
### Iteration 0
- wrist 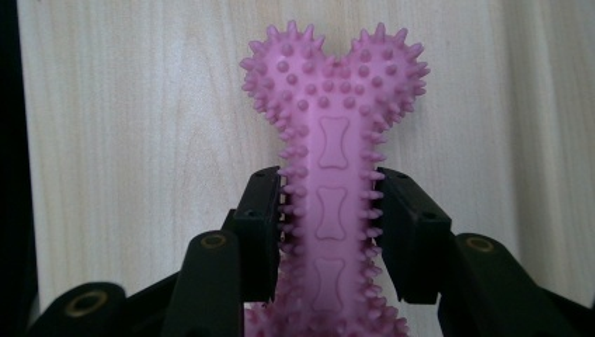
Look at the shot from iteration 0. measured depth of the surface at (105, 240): 12 centimeters
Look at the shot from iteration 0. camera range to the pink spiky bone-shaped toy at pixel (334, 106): 7 centimeters

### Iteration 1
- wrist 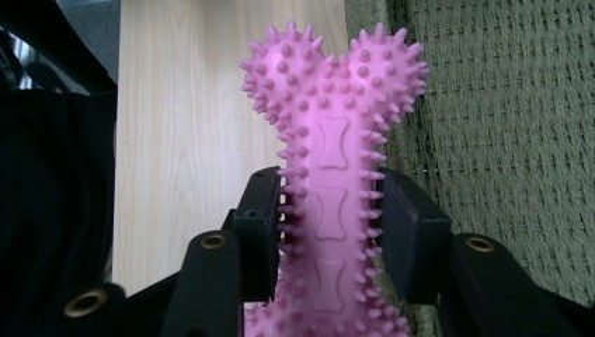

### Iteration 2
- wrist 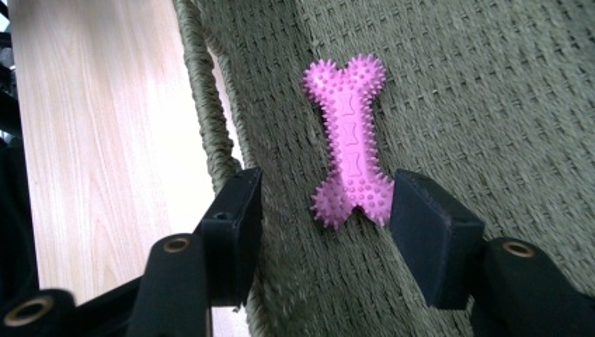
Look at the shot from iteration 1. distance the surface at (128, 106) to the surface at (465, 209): 33 centimeters
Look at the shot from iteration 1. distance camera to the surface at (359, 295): 7 centimeters
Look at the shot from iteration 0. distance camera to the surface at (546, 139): 12 centimeters
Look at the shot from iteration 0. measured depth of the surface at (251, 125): 12 centimeters
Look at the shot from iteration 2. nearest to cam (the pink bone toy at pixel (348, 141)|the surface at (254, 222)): the surface at (254, 222)
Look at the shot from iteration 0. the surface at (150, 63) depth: 12 centimeters
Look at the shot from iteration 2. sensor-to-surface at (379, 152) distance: 22 centimeters
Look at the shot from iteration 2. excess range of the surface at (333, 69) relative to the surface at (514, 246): 14 centimeters
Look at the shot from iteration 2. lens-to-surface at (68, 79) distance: 31 centimeters
